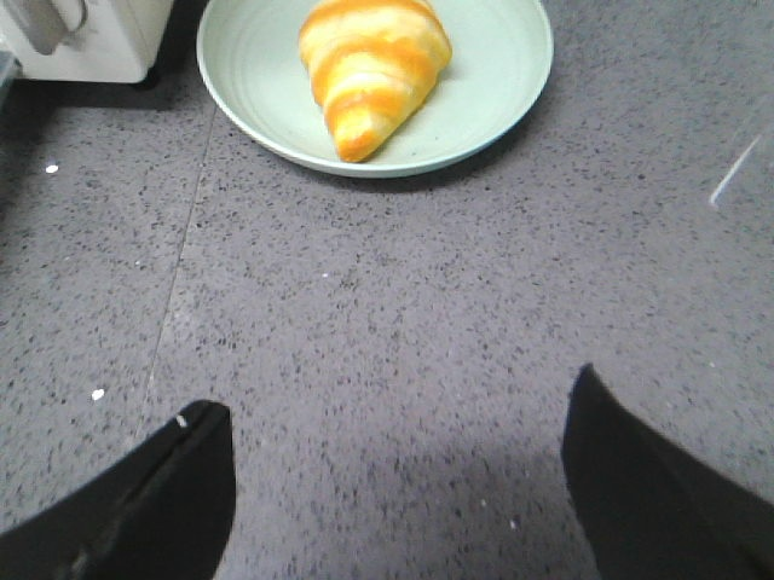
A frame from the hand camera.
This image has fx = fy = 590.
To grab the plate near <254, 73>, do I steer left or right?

left

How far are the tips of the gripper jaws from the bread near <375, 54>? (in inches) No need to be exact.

about 9 inches

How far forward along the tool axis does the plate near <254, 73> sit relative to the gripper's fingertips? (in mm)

about 267 millimetres

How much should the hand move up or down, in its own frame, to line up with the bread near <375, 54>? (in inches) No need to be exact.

up 3 inches

